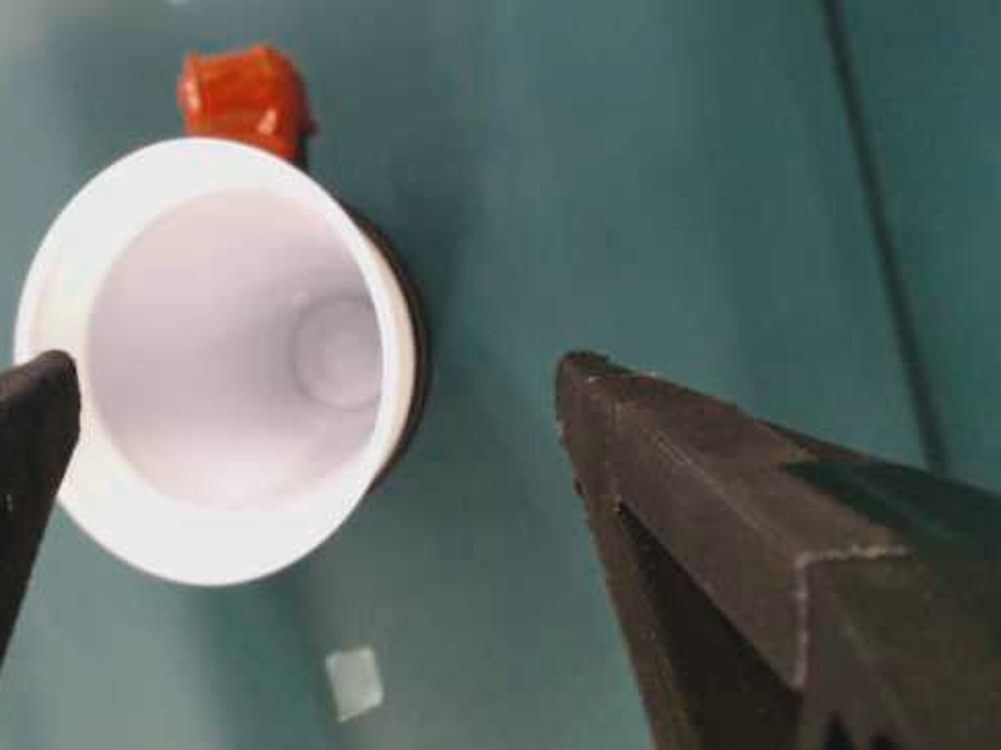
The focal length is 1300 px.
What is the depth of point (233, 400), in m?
0.292
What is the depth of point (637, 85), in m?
0.317
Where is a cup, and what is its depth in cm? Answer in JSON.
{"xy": [223, 376], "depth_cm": 29.2}
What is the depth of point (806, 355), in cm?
32.0
